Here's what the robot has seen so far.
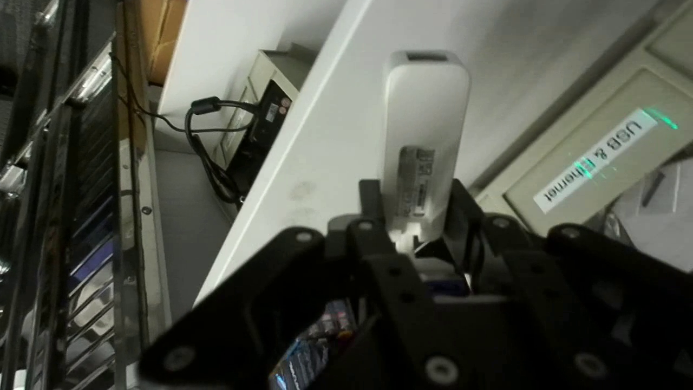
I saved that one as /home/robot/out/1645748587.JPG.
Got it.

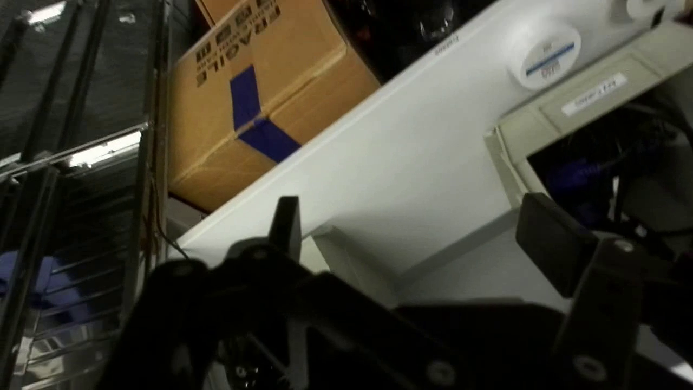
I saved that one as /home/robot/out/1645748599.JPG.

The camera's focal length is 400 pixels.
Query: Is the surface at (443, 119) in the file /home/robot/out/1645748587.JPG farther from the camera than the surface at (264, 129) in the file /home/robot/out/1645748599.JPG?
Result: No
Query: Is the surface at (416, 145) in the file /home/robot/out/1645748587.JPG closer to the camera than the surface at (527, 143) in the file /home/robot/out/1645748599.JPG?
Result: Yes
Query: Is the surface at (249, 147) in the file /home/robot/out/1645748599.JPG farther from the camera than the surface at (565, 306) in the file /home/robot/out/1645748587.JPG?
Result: Yes
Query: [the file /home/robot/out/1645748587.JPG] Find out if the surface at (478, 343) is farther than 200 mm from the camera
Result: No
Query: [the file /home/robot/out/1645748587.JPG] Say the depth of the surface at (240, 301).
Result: About 93 mm
